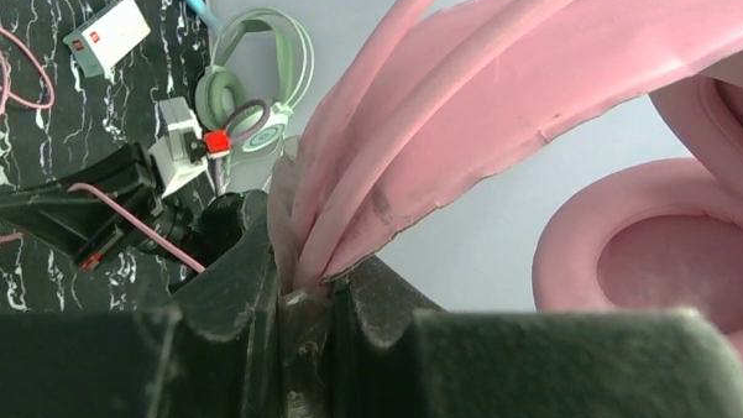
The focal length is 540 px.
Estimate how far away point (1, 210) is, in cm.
41.4
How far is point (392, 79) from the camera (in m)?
0.103
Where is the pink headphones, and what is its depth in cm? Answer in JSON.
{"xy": [701, 27], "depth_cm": 8.8}
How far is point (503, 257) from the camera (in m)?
0.779
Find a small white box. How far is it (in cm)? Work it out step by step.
Pixel: (115, 30)
Opposite edges: (93, 16), (123, 56)
Apparent span = sqrt((123 - 93)^2 + (56 - 16)^2) = 50 px
Physical span ≈ 6.0 cm
Distance from the camera = focal length * physical span / apparent span = 540 * 6.0 / 50 = 64.8 cm
